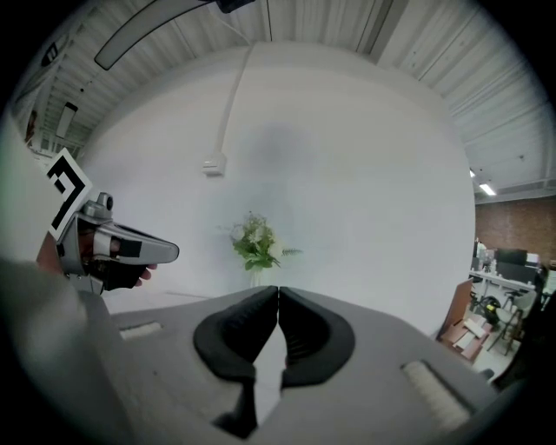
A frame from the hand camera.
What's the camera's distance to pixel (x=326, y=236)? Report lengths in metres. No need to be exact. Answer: Around 0.49 m
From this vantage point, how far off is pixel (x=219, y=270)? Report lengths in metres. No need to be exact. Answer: Around 0.50 m
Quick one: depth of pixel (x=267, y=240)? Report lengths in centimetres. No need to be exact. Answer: Around 34 cm
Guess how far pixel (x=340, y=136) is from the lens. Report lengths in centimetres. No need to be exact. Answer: Around 49 cm
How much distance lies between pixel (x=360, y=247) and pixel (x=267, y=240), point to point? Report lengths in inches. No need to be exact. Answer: Around 15 in
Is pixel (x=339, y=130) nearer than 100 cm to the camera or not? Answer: Yes
